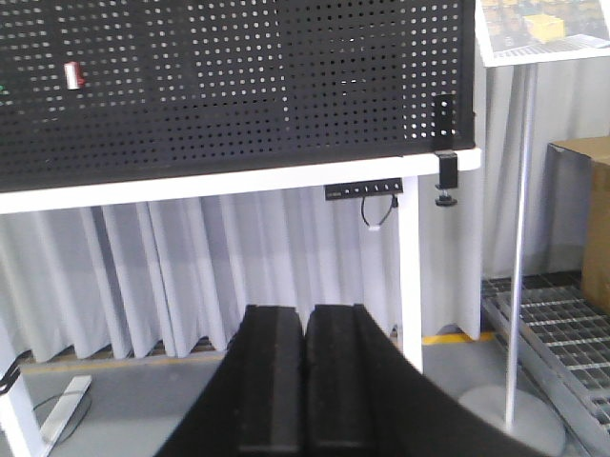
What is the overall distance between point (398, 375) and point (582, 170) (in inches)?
72.40

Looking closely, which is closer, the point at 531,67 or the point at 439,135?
the point at 439,135

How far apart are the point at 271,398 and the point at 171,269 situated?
1572 mm

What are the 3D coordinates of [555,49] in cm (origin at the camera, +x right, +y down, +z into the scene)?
(48.0, -31.6, 91.2)

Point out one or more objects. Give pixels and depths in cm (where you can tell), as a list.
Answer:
- sign stand [519,239]: 109.8 cm
- cardboard box [599,228]
- floor grating [562,325]: 139.1 cm

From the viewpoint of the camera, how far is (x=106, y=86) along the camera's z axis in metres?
0.756

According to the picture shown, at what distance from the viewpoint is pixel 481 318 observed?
5.574 feet

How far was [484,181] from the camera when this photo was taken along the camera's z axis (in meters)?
1.603

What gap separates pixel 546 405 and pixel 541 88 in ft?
3.173

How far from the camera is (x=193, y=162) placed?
0.798m

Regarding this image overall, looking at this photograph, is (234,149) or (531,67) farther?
(531,67)

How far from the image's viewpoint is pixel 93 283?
5.422 feet

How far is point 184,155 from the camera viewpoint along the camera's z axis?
0.794 meters

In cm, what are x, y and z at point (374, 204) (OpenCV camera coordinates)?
(22.5, -3.1, 152.2)

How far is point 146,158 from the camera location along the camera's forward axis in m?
0.793

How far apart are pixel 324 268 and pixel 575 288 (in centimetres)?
82.3

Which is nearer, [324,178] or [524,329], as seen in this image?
[324,178]

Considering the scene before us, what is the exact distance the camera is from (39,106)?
0.764m
